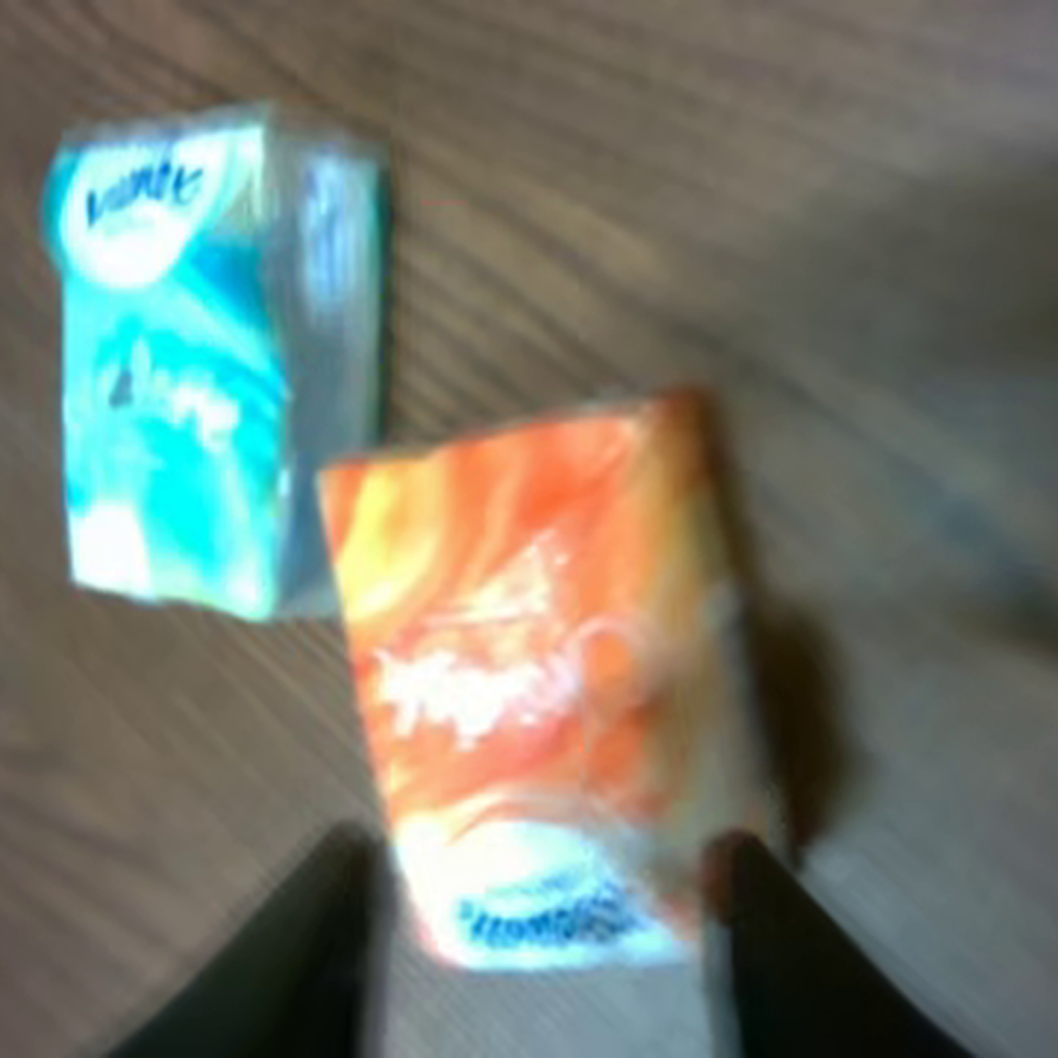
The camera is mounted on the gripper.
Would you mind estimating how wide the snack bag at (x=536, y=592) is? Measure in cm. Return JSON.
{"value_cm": 5.3}

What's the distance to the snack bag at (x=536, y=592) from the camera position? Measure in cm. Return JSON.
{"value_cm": 12.1}

